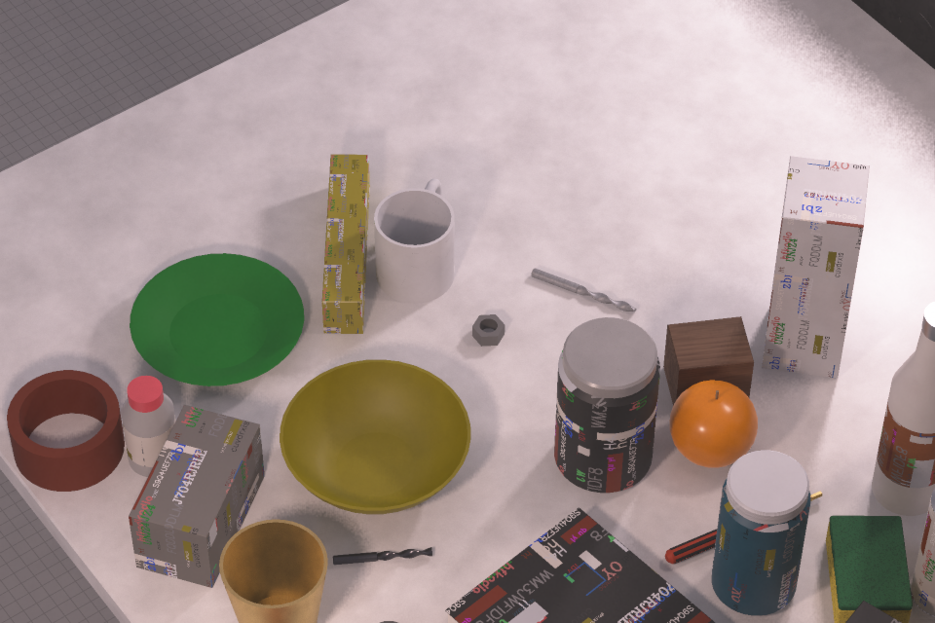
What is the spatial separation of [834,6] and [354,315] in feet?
2.107

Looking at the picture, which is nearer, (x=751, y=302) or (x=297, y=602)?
(x=297, y=602)

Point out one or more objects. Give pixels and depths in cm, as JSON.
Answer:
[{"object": "box", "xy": [197, 495], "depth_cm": 223.6}, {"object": "bowl", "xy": [375, 436], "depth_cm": 236.7}]

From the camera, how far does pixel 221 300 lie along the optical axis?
8.097 ft

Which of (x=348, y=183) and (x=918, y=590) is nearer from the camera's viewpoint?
(x=918, y=590)

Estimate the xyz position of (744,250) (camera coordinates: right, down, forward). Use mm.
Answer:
(258, -57, 2515)

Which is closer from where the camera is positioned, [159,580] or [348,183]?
[159,580]

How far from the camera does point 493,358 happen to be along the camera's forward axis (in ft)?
7.971

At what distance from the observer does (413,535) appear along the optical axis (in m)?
2.302

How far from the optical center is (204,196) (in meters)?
2.558

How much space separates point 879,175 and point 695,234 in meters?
0.195

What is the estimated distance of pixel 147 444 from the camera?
7.565 feet

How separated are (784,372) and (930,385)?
241 mm

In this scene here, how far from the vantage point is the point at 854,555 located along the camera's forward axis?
88.51 inches

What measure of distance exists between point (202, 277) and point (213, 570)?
1.088ft

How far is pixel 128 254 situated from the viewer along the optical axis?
2509 millimetres

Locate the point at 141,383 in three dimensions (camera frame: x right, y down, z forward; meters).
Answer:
(-0.276, 0.061, 2.289)

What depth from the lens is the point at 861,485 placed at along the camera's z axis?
92.08 inches
